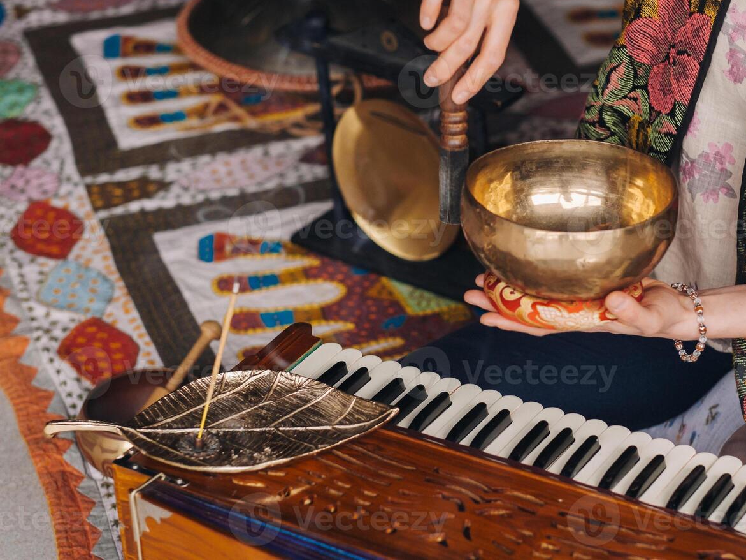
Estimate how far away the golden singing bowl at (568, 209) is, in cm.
115.3
